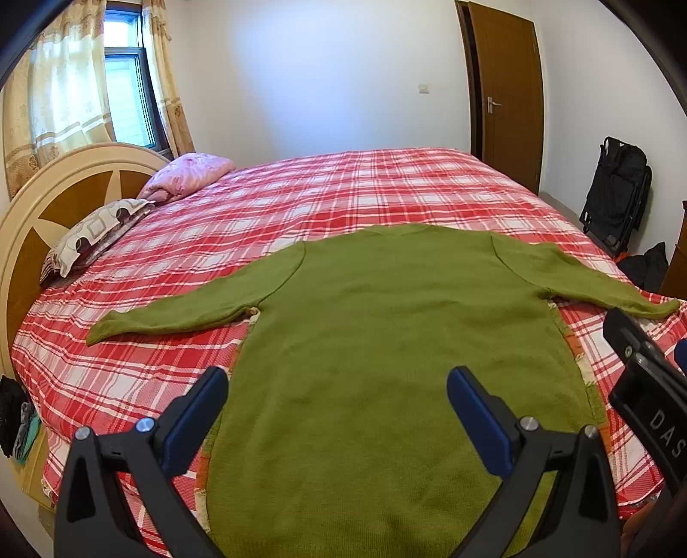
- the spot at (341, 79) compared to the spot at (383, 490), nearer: The spot at (383, 490)
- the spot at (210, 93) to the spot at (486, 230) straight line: 252 cm
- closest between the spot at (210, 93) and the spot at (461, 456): The spot at (461, 456)
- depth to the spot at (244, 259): 48 cm
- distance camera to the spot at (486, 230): 44 cm
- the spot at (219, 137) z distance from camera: 196 cm
